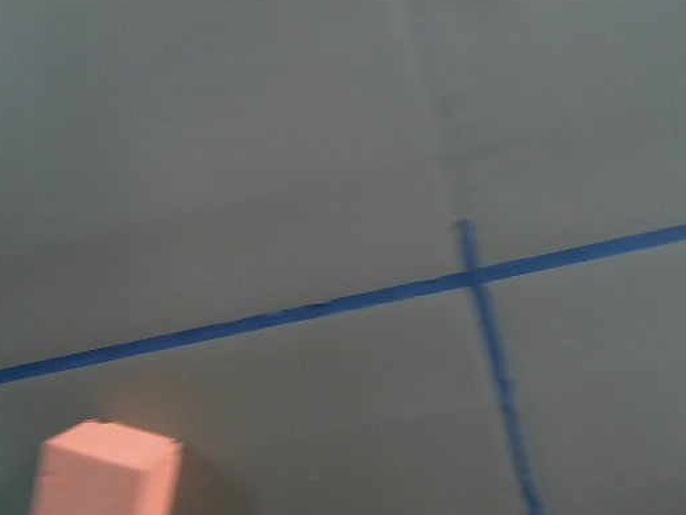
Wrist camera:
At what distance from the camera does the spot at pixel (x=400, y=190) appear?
Around 40.1 centimetres
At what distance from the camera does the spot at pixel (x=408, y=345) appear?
Around 40.1 centimetres
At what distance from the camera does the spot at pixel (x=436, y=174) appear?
Around 39.9 centimetres
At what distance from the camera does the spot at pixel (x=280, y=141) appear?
Around 40.5 centimetres
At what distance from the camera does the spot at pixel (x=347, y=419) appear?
Around 40.3 centimetres
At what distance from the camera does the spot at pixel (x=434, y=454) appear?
Around 40.0 centimetres
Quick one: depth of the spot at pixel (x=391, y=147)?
Around 40.1 centimetres
